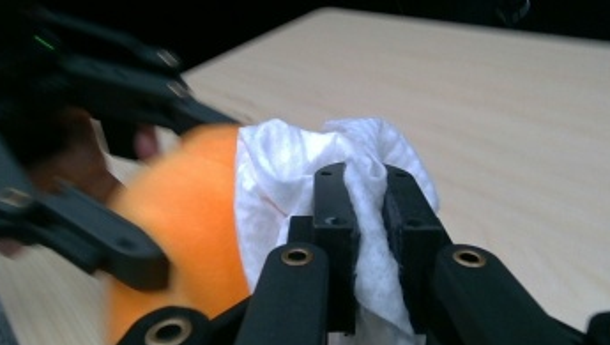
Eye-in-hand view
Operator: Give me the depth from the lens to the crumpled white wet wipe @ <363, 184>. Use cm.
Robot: 9.7 centimeters, roughly.
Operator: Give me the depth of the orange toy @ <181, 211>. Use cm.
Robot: 11.4 centimeters, roughly.
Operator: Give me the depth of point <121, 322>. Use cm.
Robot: 10.1 centimeters, roughly.
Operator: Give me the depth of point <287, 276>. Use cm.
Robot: 6.4 centimeters, roughly.
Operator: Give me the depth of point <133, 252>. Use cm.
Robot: 9.2 centimeters, roughly.
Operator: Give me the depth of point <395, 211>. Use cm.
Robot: 8.4 centimeters, roughly.
